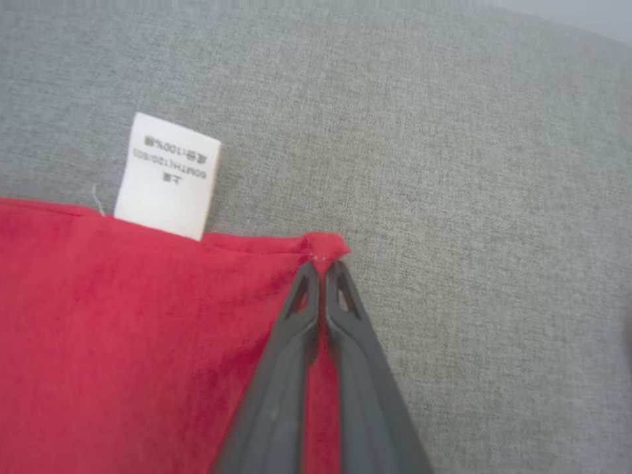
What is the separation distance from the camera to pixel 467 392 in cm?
10.0

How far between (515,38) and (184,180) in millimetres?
185

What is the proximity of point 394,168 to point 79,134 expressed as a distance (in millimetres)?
116

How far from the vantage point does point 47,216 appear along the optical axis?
109 mm

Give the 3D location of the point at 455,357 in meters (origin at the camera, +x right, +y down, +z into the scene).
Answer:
(0.047, 0.041, 0.104)

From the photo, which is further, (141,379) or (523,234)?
(523,234)

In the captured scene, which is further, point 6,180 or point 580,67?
point 580,67

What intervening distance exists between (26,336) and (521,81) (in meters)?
0.22

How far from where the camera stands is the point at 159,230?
10.8 centimetres

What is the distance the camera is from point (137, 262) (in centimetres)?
10.6

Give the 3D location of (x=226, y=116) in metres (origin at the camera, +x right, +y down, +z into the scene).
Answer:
(-0.034, -0.046, 0.129)

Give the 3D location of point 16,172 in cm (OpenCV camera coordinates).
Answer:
(-10.1, -2.2, 11.2)

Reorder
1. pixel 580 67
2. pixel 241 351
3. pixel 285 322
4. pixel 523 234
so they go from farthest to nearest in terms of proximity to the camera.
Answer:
pixel 580 67
pixel 523 234
pixel 241 351
pixel 285 322

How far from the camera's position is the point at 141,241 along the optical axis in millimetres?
108

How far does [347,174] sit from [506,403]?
0.10m

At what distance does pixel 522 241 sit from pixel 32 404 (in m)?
0.17

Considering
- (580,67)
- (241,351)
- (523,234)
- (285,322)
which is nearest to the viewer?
(285,322)

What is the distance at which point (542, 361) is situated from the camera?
0.347 ft

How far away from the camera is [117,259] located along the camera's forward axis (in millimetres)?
106

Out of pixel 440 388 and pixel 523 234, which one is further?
pixel 523 234

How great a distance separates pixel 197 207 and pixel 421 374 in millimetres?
91

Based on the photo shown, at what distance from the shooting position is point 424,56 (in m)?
0.15

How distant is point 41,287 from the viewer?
10.0cm
